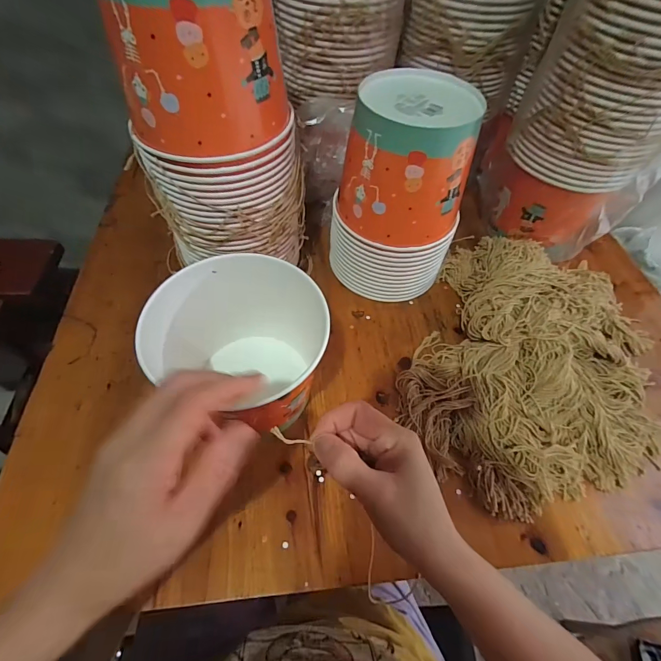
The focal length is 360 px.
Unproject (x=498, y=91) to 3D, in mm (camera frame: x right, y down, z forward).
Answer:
(238, -340, 509)

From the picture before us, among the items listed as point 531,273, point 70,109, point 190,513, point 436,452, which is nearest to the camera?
point 190,513

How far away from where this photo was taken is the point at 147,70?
0.924 ft

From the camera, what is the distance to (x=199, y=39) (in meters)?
0.267

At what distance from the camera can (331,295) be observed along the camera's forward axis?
0.506m

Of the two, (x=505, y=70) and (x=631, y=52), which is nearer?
(x=631, y=52)

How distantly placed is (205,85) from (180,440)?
0.276 m

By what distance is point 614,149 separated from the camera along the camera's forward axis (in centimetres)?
41.0

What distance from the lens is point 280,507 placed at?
1.176ft

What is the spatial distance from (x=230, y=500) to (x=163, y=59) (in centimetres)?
38.7

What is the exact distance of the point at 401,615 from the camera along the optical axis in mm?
438

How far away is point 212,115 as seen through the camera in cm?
30.8

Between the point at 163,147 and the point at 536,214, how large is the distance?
18.99 inches

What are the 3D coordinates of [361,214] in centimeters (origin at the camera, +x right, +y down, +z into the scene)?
(3.6, -13.4, 41.5)

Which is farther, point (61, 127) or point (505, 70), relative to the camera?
point (61, 127)

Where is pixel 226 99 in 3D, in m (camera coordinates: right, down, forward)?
(-0.088, -0.195, 0.303)

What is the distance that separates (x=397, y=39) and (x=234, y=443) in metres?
0.532

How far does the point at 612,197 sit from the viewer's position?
46.4 centimetres

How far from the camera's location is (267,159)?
0.363 m

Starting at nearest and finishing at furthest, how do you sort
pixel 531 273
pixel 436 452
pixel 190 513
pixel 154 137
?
1. pixel 190 513
2. pixel 154 137
3. pixel 436 452
4. pixel 531 273

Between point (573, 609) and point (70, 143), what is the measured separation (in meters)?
1.595

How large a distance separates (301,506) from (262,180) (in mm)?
336

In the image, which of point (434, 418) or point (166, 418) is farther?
point (434, 418)
